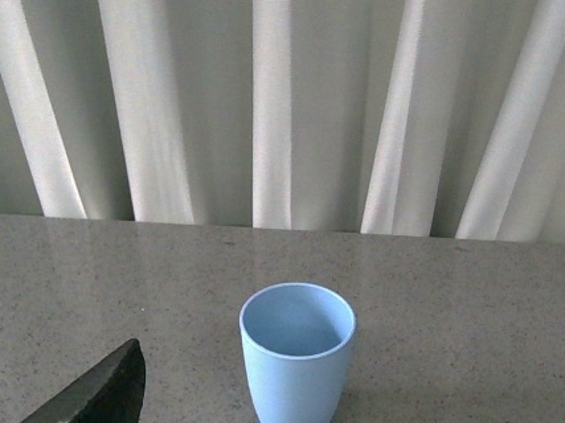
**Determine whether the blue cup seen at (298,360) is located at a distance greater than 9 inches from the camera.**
Yes

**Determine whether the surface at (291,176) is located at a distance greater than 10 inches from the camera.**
Yes

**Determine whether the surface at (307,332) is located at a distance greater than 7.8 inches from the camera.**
Yes

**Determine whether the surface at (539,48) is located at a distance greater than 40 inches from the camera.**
No

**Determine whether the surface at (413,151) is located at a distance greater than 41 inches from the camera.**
No

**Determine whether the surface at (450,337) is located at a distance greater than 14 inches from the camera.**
Yes

